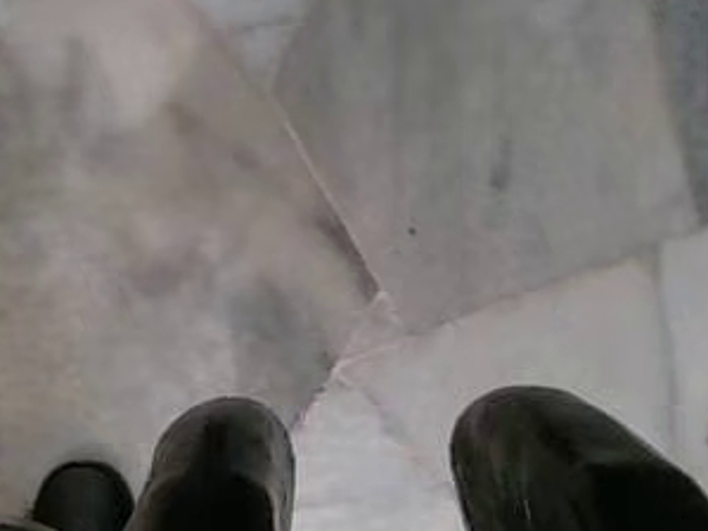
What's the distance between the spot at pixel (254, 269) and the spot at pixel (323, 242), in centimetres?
About 5.1 centimetres, straight-line.
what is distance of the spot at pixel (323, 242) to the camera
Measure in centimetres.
The camera is 66.8 centimetres from the spot at pixel (323, 242).
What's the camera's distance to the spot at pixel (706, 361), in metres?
It's 0.720 metres away.
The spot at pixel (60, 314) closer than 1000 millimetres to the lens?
Yep
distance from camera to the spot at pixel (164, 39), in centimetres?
66.2 centimetres.
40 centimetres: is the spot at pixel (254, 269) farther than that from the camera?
Yep
